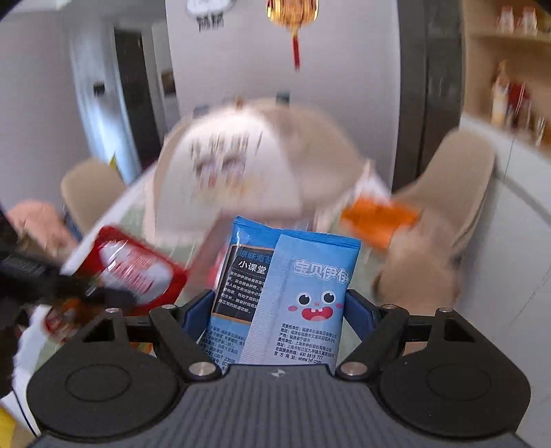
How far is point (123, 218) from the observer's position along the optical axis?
67.6 centimetres

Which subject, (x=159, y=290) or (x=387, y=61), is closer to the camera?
(x=159, y=290)

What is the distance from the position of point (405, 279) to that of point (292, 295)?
256 mm

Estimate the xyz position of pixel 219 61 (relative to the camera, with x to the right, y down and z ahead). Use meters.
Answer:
(-0.446, -1.278, 1.574)

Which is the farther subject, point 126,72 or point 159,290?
point 126,72

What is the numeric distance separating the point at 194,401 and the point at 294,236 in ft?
0.294

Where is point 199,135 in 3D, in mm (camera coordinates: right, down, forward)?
(-191, -235, 564)

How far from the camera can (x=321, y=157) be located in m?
0.658

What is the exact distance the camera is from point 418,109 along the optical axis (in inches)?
55.81

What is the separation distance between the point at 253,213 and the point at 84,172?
1002mm

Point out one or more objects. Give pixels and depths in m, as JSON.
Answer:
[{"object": "blurred orange packet", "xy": [378, 216], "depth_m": 0.455}, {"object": "wide blue snack packet", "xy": [285, 286], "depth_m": 0.114}, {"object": "red lantern", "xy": [293, 13], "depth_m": 1.286}, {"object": "large white bag", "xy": [234, 169], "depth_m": 0.545}]

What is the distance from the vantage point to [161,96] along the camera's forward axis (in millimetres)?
3248

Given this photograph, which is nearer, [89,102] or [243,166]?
[243,166]

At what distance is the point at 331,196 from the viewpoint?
635 mm

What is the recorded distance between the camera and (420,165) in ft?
5.096

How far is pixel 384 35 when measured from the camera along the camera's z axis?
1385mm

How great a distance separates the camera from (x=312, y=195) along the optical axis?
0.578 meters

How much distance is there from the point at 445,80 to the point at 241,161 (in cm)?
138.7
